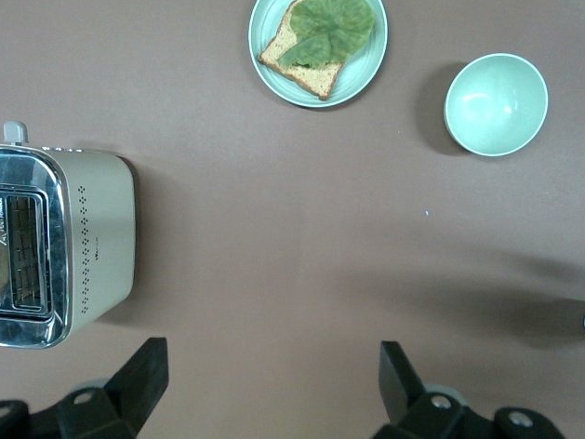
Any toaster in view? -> Yep.
